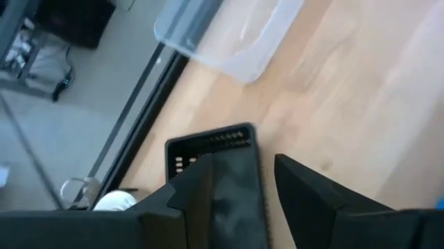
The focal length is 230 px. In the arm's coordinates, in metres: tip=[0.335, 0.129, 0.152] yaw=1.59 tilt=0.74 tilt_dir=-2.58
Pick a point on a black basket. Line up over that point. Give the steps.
Black basket: at (207, 147)
Going straight down, the gripper lands at: (295, 178)
Offset right in the image ~ -0.100 m
Offset up in the image ~ 0.040 m
Image right, in the arm's axes = (cos(yaw), sin(yaw)) = (cos(1.59), sin(1.59)) = (-0.019, 1.000)
Image up, in the arm's axes = (-sin(yaw), cos(yaw)) = (-1.000, -0.019)
Move = offset right * image right + offset up * image up = -0.100 * (-0.019, 1.000) + 0.040 * (-1.000, -0.019) = (-0.038, -0.101) m
Goal = tip + move = (0.335, 0.129) + (-0.038, -0.101) = (0.297, 0.028) m
Length of the move = sqrt((-0.038)**2 + (-0.101)**2) = 0.108 m
Lined up to begin with (within 0.02 m)? 0.108 >= 0.02, so no
